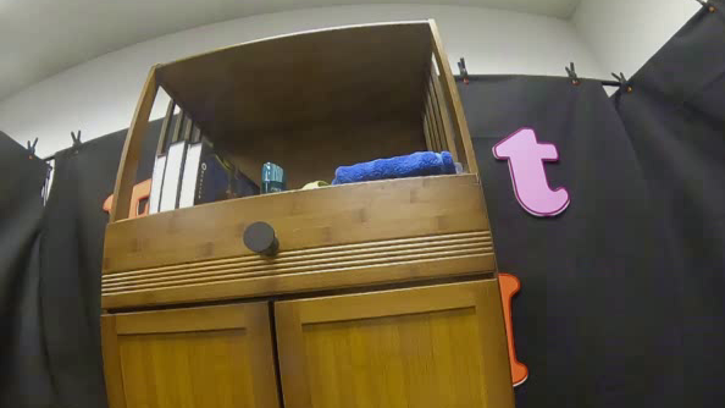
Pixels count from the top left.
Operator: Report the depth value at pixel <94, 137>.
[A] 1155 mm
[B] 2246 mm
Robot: [A] 1155 mm
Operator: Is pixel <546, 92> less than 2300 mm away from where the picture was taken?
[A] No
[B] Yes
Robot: [B] Yes
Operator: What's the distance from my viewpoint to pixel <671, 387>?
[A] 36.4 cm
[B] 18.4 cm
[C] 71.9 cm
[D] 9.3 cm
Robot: [C] 71.9 cm
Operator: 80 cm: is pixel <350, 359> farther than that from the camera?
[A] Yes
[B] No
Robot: [B] No
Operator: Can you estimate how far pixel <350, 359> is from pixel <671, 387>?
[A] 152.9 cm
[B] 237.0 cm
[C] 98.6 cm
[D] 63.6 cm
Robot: [C] 98.6 cm
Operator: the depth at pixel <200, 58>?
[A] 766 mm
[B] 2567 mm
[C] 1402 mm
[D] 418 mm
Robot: [A] 766 mm
